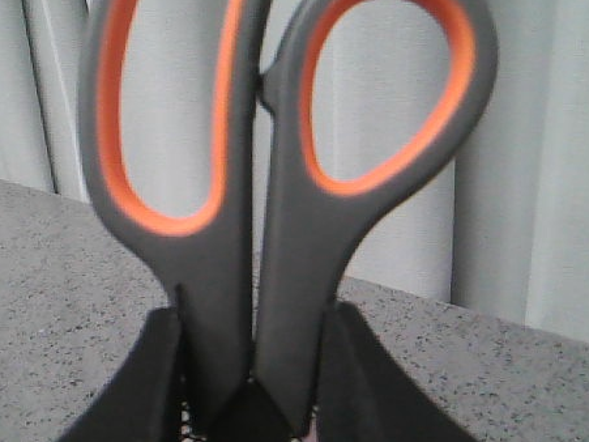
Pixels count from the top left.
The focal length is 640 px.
What's the 3D distance the surface at column 571, row 272 to the surface at column 193, row 49? Answer in cm. Just about 26.4 cm.
Give me the depth of the surface at column 398, row 15. Answer in cm. 33.3 cm.
Calculate the distance from the surface at column 495, row 51 to the surface at column 398, row 15. Answer in cm. 24.4 cm
Which lies at a shorter distance from the camera: the surface at column 193, row 49 or the surface at column 571, row 272? The surface at column 571, row 272.
depth of the surface at column 461, row 215
Answer in cm. I'd say 38.8 cm.
